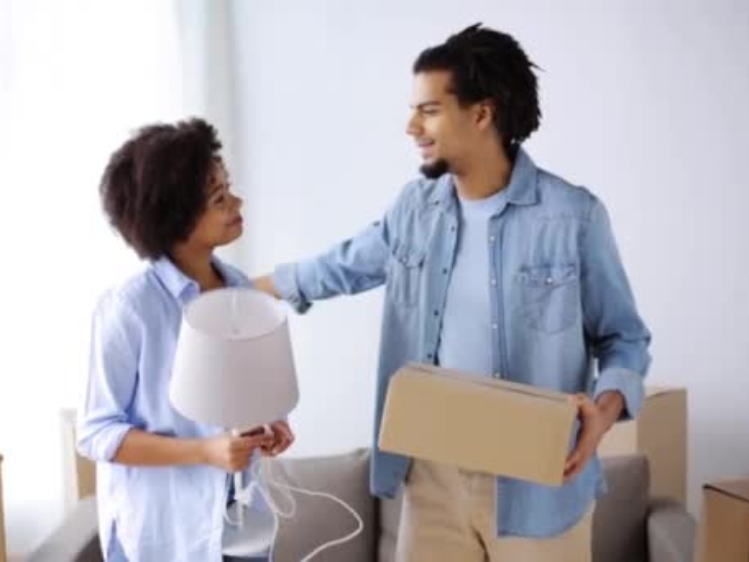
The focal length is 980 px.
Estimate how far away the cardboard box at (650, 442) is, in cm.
246.3
